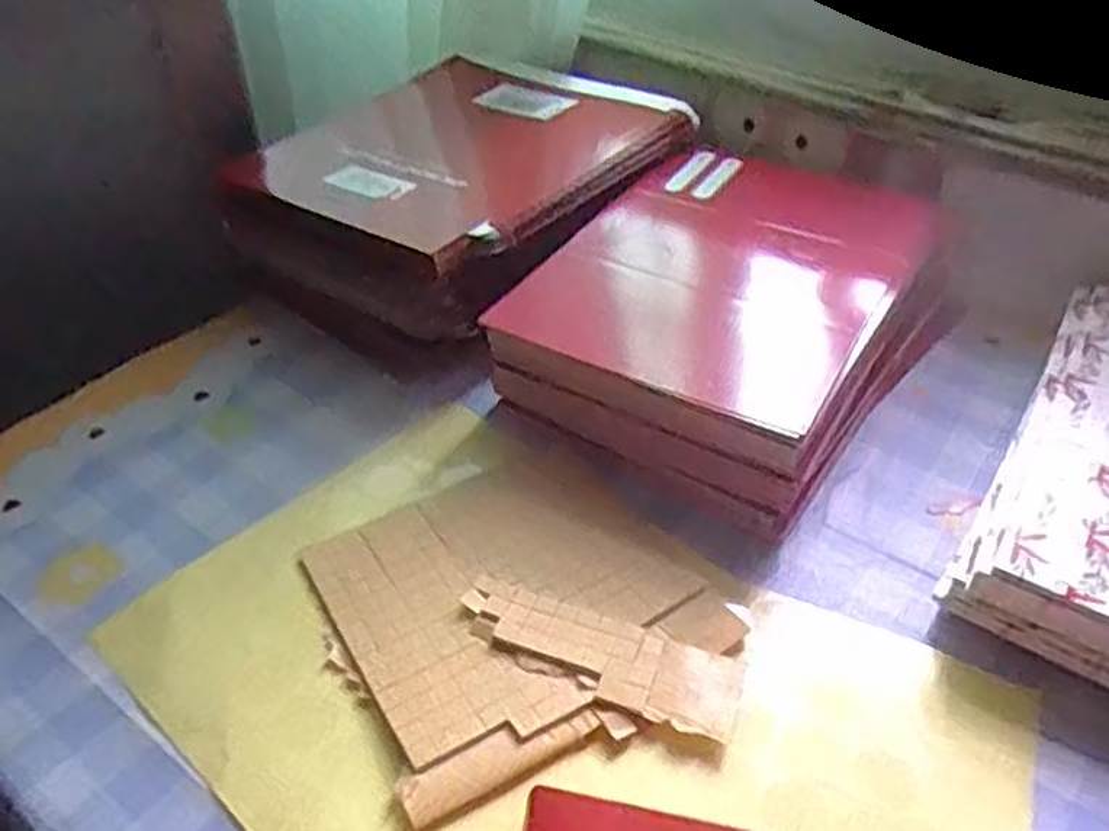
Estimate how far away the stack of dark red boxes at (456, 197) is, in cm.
63.7
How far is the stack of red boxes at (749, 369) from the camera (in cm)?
53.4
